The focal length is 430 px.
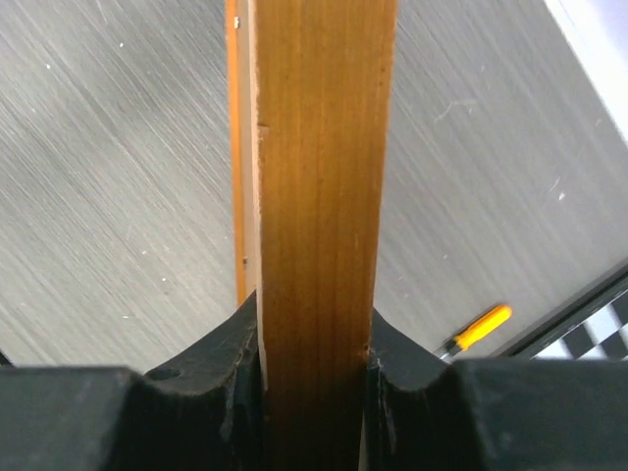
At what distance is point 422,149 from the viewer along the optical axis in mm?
473

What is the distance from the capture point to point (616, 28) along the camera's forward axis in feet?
1.484

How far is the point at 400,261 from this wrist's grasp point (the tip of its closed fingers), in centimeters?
34.6

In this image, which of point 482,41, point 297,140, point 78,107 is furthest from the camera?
point 482,41

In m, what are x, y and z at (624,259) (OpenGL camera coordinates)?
(0.387, -0.030, -0.517)

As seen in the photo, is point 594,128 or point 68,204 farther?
point 594,128

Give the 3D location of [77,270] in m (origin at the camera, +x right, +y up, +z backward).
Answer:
(-0.244, -0.036, -0.438)

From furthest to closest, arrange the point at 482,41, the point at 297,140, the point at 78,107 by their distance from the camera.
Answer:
1. the point at 482,41
2. the point at 78,107
3. the point at 297,140

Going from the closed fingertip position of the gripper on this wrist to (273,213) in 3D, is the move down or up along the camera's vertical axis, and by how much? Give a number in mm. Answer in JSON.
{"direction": "up", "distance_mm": 24}

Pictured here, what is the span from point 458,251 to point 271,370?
440mm

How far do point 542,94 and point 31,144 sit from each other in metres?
0.554

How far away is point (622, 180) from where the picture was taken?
50.9cm

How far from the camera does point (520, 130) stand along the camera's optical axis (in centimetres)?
48.7

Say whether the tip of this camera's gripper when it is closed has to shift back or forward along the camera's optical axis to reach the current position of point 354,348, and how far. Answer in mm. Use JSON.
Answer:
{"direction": "back", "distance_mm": 61}

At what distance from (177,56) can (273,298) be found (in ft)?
1.386

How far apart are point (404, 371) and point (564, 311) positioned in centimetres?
53.2

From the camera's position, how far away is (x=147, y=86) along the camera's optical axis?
0.432 meters

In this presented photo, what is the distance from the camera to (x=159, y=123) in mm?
435

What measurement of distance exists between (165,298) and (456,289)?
0.327 m

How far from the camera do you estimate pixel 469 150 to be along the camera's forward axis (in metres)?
0.481

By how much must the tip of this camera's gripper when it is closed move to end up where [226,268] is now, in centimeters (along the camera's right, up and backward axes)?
(-9.2, -1.5, -30.5)

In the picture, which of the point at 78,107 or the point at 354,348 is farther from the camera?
the point at 78,107

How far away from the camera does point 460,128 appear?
47.8 cm

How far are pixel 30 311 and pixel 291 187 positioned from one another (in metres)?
0.468

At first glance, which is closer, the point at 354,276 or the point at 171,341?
the point at 354,276

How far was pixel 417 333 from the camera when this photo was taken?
0.490 metres

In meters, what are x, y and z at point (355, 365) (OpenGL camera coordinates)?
(0.009, -0.027, -0.089)
